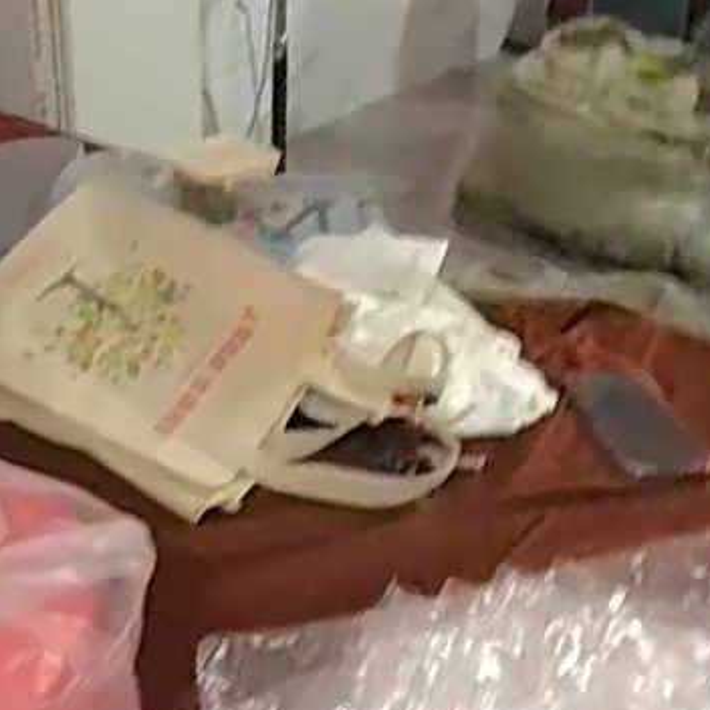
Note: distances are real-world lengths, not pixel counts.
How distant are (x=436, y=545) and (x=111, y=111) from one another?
5.104 ft

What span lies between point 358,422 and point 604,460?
20.1 cm

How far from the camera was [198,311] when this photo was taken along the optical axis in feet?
3.307

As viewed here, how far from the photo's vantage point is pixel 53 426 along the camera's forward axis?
931mm

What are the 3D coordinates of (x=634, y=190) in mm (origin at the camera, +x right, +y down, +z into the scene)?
(570, -339, 2414)

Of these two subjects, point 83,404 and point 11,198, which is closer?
point 83,404

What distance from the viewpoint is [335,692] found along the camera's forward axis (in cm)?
58.7

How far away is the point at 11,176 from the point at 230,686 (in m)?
0.779

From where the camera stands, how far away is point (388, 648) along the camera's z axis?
1.937 ft

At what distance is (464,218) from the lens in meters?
2.771

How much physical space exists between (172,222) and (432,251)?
0.782 ft

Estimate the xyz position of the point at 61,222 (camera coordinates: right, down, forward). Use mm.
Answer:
(-267, -120, 1035)

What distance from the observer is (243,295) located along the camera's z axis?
3.341 feet

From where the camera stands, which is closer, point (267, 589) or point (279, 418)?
point (267, 589)

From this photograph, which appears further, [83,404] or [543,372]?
[543,372]

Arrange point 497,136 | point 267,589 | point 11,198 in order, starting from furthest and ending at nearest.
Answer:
point 497,136, point 11,198, point 267,589

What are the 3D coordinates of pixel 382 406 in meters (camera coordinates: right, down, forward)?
(0.022, 0.042, 0.982)

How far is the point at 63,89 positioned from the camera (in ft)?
6.913

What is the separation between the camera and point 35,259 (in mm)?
1002

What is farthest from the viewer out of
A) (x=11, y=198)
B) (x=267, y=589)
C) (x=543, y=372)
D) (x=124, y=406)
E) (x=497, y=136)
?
(x=497, y=136)

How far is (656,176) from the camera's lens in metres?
2.400

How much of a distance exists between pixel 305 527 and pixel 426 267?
274mm

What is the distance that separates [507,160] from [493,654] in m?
2.116
